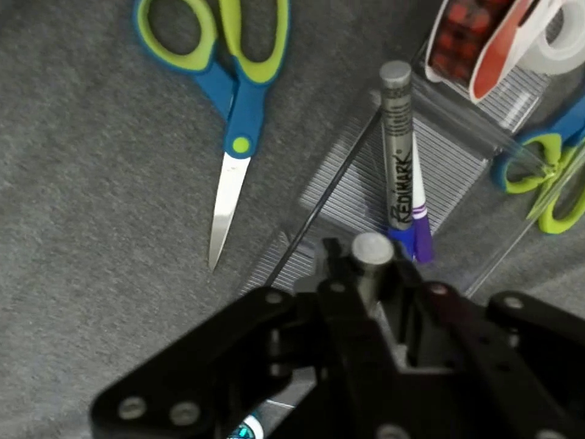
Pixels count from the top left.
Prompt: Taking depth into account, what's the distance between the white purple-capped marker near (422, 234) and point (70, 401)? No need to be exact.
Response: 12 inches.

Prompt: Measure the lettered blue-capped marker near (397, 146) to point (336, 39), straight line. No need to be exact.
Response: 3 inches.

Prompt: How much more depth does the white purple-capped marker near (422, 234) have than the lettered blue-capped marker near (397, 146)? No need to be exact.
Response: 3 inches.

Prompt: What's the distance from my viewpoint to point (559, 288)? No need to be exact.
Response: 15 inches.

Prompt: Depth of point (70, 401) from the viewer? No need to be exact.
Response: 14 inches.

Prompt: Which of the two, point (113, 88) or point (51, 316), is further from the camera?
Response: Point (51, 316).

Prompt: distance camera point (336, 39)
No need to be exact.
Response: 10 inches.

